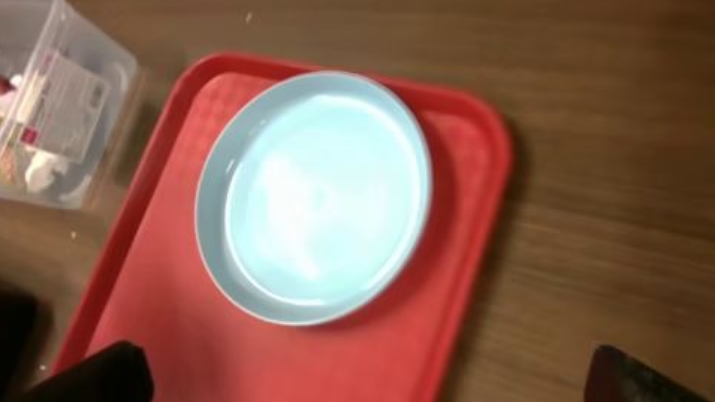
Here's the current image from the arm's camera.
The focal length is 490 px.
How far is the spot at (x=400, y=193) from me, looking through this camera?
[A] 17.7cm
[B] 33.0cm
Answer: [B]
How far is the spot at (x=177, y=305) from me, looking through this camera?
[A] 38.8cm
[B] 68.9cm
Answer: [A]
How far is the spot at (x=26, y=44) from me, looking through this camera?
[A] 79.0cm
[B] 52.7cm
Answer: [B]
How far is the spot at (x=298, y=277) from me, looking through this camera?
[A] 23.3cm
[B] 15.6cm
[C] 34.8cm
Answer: [C]
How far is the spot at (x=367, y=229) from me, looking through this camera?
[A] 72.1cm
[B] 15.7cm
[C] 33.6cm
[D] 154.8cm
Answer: [C]
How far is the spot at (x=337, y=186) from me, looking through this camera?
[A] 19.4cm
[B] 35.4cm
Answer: [B]
